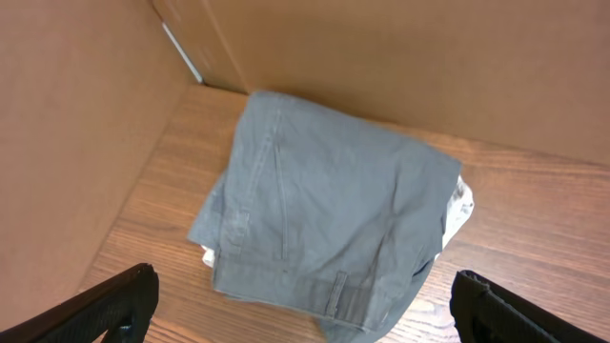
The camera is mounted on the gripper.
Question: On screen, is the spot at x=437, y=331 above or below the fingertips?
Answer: below

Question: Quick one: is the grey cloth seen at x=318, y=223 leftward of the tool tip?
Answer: no

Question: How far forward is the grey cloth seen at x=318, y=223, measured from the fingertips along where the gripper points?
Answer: 8.8 inches

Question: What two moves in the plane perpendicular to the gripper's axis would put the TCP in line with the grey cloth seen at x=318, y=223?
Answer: 0.6 inches to the right and 5.4 inches down

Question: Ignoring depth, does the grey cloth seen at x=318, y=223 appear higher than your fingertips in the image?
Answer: yes

